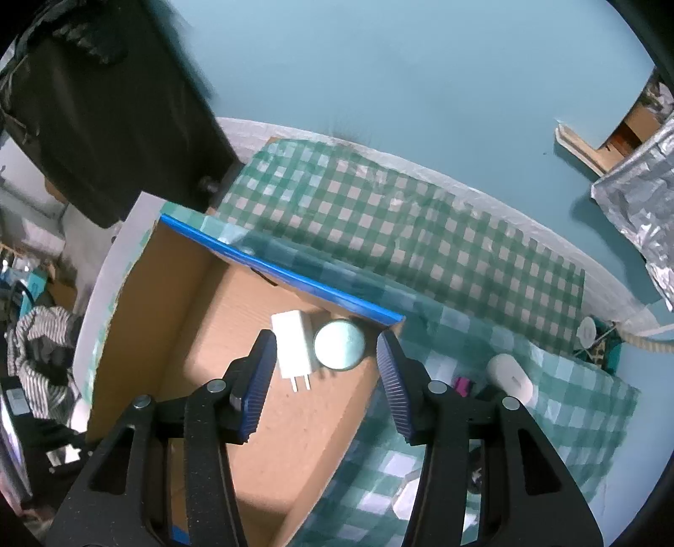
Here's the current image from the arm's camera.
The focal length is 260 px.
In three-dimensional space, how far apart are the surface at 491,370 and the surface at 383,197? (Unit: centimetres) They're about 54.8 centimetres apart.
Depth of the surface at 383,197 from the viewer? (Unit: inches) Maybe 26.5 inches.
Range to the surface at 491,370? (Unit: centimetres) Approximately 21.8 centimetres.
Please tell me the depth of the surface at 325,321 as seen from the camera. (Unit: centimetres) Its depth is about 26.9 centimetres.
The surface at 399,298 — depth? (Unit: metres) Maybe 0.267 metres.
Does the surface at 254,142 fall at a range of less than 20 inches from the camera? no
